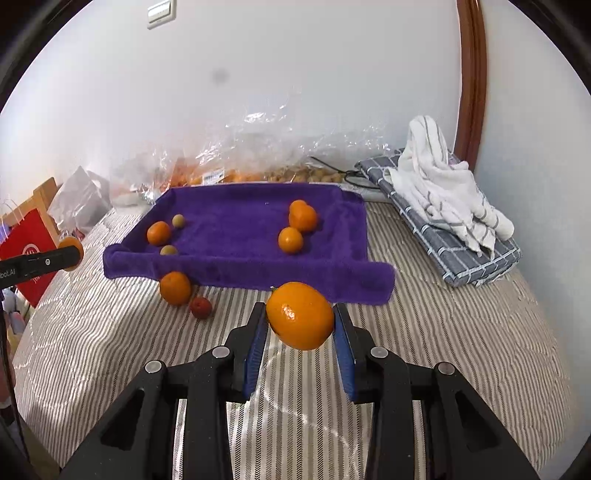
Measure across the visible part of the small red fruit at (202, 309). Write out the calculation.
Real span ≈ 2.4 cm
Endpoints: (192, 299), (209, 316)
Apparent span = √((209 - 192)² + (316 - 299)²) = 24 px
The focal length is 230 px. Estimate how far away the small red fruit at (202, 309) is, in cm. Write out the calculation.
Distance from the camera = focal length × real span / apparent span = 230 × 2.4 / 24 = 23.0 cm
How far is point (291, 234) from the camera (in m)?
0.283
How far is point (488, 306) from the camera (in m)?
0.214
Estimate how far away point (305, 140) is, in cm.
39.9
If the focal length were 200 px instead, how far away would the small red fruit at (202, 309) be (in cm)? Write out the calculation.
Distance from the camera = focal length × real span / apparent span = 200 × 2.4 / 24 = 20.0 cm
